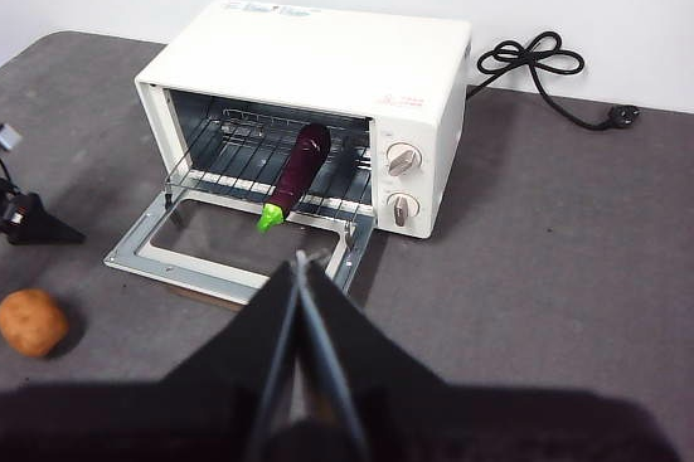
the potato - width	7.9 cm.
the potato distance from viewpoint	61.2 cm.
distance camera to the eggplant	67.9 cm.
